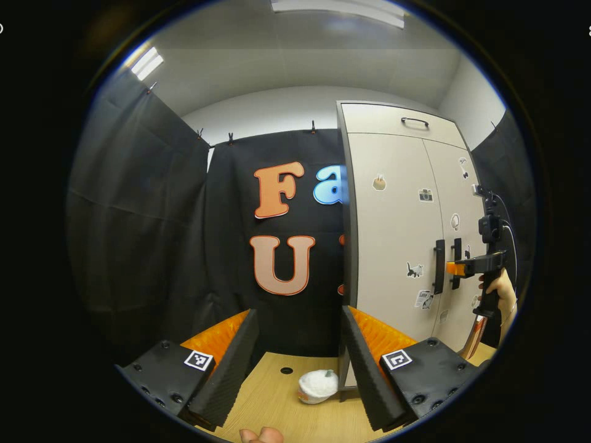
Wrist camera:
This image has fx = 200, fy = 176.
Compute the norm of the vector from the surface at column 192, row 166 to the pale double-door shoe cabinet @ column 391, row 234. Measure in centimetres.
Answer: My estimate is 130.0cm.
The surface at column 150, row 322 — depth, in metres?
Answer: Depth: 0.605m.
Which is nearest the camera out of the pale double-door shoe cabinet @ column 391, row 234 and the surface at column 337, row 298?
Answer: The pale double-door shoe cabinet @ column 391, row 234 is in front.
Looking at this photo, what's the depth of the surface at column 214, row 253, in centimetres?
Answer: I'd say 116.2cm.
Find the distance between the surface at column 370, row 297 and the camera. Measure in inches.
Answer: Estimated at 16.5in.
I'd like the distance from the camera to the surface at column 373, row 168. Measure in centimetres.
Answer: It's 47.6cm away.
